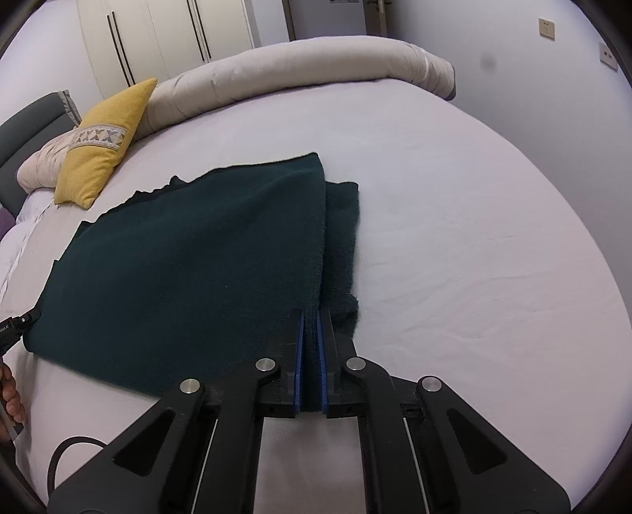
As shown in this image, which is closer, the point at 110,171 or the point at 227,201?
the point at 227,201

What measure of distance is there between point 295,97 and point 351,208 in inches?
18.90

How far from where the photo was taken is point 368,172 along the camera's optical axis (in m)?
0.27

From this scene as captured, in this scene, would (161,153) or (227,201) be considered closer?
(227,201)

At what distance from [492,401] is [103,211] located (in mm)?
668

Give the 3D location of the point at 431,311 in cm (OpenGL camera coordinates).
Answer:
(9.2, -3.9, -16.2)

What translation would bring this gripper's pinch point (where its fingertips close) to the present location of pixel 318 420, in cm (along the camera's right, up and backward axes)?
(0.6, -6.8, -0.3)

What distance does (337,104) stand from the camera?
0.45 metres

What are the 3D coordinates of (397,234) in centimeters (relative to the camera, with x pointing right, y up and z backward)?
(8.2, 2.2, -21.1)

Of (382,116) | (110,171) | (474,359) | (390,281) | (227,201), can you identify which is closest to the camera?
(474,359)

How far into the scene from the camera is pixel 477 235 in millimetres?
193

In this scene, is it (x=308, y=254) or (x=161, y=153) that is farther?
(x=161, y=153)

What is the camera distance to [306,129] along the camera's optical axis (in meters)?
0.38

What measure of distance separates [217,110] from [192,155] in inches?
12.46

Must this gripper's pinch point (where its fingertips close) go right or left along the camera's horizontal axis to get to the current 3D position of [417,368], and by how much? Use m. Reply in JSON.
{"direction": "right", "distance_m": 0.073}

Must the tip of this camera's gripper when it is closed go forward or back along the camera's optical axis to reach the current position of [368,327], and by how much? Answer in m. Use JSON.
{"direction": "forward", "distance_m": 0.037}

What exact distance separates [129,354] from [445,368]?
0.830 ft

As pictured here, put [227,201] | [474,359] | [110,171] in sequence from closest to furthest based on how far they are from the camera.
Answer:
[474,359]
[227,201]
[110,171]

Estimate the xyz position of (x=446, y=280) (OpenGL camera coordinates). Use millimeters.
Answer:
(112, -18, -174)

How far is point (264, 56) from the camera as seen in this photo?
523mm

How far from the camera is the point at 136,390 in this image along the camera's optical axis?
148 millimetres

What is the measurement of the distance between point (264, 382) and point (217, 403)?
0.02 meters

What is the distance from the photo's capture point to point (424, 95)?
452 millimetres

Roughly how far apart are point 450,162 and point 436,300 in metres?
0.21

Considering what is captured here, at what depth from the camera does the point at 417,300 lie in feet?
0.56

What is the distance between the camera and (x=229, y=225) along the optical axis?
22.2cm

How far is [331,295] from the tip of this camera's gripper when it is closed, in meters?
0.04
